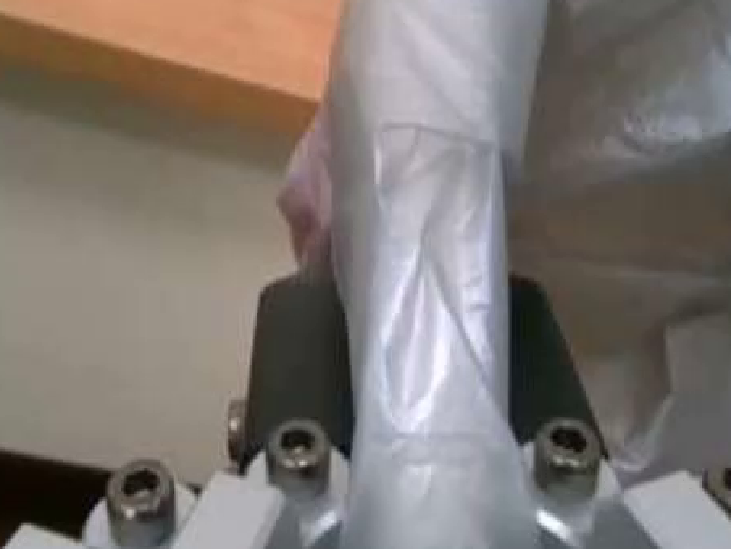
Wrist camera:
[INFO] depth reading for pixel column 12, row 25: 11 in.
[INFO] depth reading for pixel column 44, row 152: 12 in.
[INFO] depth reading for pixel column 238, row 270: 13 in.
[INFO] depth reading for pixel column 242, row 241: 13 in.
[INFO] depth reading for pixel column 292, row 110: 12 in.
[INFO] depth reading for pixel column 79, row 276: 13 in.
